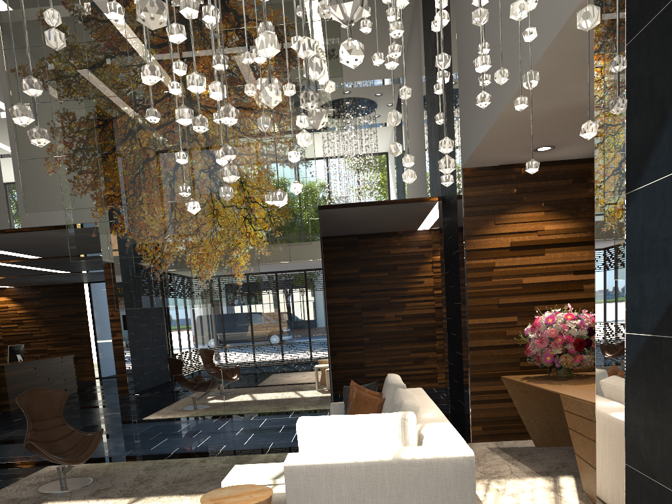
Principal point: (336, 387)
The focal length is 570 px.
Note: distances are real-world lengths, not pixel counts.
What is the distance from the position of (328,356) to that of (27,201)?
3852 mm

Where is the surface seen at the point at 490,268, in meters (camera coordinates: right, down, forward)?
(1.57, -1.21, 5.73)

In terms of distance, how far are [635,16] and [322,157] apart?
5223 millimetres

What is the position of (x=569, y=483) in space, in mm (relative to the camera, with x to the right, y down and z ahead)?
(1845, 757, 4462)

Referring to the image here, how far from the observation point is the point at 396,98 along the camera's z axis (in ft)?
22.4

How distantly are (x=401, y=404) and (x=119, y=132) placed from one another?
4.65m

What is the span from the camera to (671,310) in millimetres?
1989

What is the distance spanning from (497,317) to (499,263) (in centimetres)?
54

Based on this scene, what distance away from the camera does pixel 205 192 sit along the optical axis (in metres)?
6.18

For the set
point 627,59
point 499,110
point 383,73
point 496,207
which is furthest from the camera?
point 383,73

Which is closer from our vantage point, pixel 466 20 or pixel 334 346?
pixel 466 20

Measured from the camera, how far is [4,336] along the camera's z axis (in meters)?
16.4

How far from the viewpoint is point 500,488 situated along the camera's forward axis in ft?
14.6

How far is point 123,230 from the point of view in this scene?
628 centimetres

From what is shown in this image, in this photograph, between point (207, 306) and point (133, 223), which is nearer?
point (133, 223)

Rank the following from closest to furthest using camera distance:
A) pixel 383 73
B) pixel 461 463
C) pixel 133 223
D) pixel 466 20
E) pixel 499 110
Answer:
pixel 461 463, pixel 499 110, pixel 466 20, pixel 133 223, pixel 383 73

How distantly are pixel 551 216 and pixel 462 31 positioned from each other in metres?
1.89

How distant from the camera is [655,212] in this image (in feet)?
6.74

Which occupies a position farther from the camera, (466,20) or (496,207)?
(496,207)

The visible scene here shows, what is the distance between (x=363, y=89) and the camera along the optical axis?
6842 mm

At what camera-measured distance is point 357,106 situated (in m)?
6.87

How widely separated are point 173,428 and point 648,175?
21.3 ft

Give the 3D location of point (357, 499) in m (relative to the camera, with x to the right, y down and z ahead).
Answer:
(0.12, 0.60, 3.06)
